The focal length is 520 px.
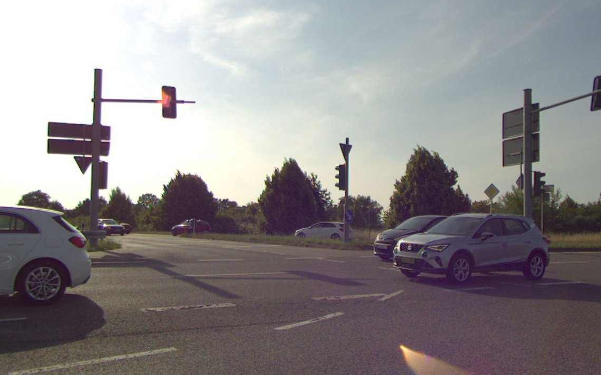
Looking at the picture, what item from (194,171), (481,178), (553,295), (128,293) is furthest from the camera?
(194,171)

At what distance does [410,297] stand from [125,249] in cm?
482

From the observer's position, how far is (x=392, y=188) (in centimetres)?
4485

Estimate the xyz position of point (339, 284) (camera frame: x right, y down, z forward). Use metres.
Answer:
(0.75, 1.84, 10.18)

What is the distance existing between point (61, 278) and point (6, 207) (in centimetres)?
125

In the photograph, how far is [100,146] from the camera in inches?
874

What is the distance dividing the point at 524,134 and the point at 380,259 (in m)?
13.2

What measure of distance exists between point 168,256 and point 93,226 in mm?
7054

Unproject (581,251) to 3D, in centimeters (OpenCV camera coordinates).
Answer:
(1155, 254, 2176)

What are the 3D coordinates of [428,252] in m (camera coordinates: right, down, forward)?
(2.97, 1.46, 12.14)

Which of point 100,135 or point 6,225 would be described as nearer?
point 6,225

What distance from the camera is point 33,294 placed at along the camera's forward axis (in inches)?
317

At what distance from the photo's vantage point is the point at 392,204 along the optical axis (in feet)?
143

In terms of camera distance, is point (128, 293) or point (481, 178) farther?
point (481, 178)

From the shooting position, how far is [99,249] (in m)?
7.92

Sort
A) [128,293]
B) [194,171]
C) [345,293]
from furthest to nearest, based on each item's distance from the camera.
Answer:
[194,171] → [345,293] → [128,293]

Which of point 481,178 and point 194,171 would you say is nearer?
point 481,178

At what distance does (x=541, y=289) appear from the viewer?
10.4m

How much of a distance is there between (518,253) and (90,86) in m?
17.9

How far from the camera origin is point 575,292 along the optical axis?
10.2m

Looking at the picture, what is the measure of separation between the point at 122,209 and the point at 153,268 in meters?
62.9

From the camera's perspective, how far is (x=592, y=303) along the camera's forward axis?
8.92 meters

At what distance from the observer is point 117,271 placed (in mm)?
8126
